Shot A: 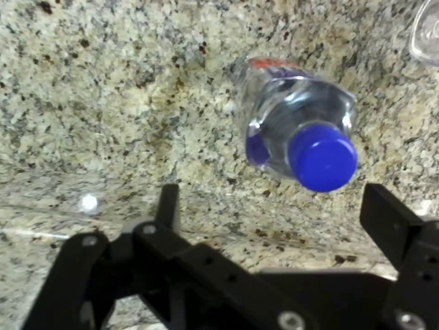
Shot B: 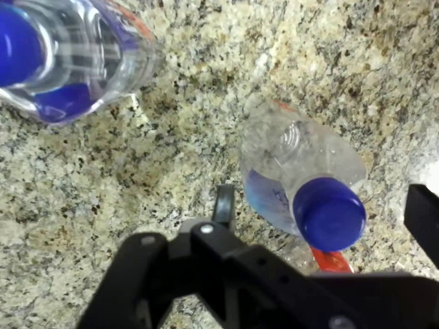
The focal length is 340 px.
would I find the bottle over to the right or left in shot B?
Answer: left
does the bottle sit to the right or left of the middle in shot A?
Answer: right
